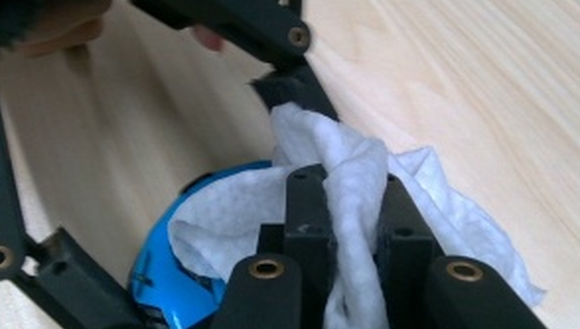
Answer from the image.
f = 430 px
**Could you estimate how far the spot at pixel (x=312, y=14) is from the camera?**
7.5 in.

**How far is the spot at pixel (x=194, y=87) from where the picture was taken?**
6.6 in.

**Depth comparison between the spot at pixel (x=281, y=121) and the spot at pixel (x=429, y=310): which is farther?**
The spot at pixel (x=281, y=121).

